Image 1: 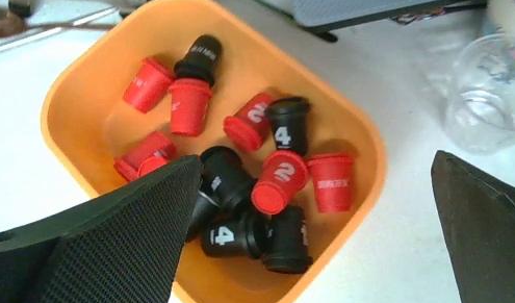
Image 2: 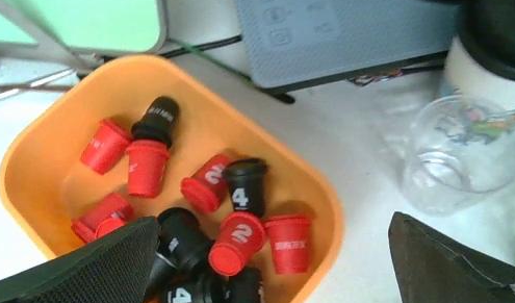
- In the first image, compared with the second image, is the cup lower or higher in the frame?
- higher
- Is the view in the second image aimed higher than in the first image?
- yes
